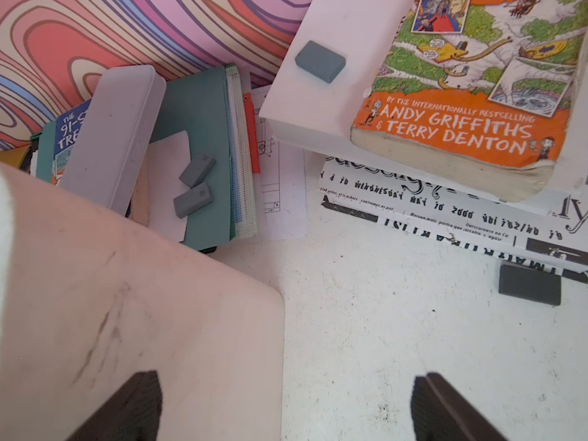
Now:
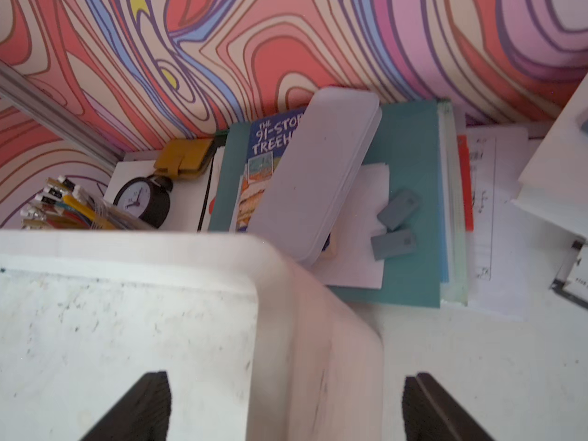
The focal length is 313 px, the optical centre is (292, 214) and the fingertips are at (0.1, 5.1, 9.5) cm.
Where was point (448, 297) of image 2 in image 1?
[242, 233]
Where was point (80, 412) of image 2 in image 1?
out of view
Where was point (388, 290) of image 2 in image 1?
[190, 240]
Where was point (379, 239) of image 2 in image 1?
[180, 197]
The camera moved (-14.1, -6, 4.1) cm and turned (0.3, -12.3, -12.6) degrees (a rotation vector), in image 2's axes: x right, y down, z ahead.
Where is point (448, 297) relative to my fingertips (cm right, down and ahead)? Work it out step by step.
In image 1: (242, 233)
Lens distortion: small
Without the rotation = (242, 233) rotated by (-0.3, 12.3, 12.6) degrees = (306, 230)
Shift in x = 306 − 448 = -142 px
Pixels from centre = 306 − 292 = 14 px
Depth = (focal length × move right − pixels from centre × move ahead) / shift = (313 × (-14.1) − 14 × 4.1) / (-142) = (-4413.3 − 57.4) / (-142) = -4470.7 / (-142) = 31.5 cm
Right of the camera ≈ 15.9 cm
Down from the camera ≈ 7.9 cm
Offset = (right, down, depth) − fingertips = (15.9, 7.9, 31.5) − (0.1, 5.1, 9.5) = (15.8, 2.8, 22.0) cm
Between the fingers? no
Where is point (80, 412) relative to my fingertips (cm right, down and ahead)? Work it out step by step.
In image 1: out of view, so can't triangulate
Depth ≈ 16.9 cm
Right of the camera ≈ -11.4 cm
Down from the camera ≈ 10.1 cm
Offset = (right, down, depth) − fingertips = (-11.4, 10.1, 16.9) − (0.1, 5.1, 9.5) = (-11.5, 5.0, 7.4) cm
Between the fingers? no
